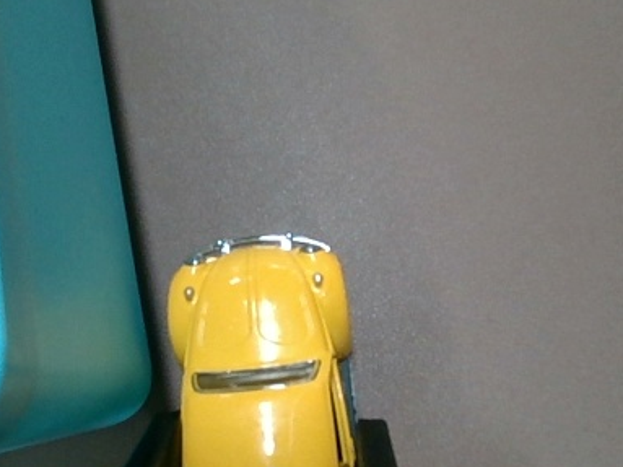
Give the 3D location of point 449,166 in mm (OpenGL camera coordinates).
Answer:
(42, 20, -193)

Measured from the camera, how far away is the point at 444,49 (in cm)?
20.5

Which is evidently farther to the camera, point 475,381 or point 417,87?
point 417,87

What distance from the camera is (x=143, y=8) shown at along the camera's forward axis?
0.697 ft

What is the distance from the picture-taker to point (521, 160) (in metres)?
0.19

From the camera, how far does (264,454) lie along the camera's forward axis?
13.6 cm

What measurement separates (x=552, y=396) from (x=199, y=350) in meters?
0.10

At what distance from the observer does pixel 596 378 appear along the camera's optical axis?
0.571 ft

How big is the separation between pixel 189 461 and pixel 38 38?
0.10 meters

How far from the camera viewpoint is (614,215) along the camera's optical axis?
0.19 meters

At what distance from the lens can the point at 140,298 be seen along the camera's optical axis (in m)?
0.19

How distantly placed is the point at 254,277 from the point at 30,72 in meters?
0.07

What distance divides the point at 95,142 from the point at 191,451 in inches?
3.17

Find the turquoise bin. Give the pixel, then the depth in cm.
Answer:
(44, 165), 11.3 cm

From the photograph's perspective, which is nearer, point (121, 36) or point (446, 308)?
point (446, 308)

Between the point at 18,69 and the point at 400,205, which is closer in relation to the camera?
the point at 18,69

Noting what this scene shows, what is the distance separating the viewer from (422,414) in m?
0.17

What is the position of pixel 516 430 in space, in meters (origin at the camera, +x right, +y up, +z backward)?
(0.056, -0.054, -0.171)

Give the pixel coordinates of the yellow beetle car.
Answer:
(262, 327)
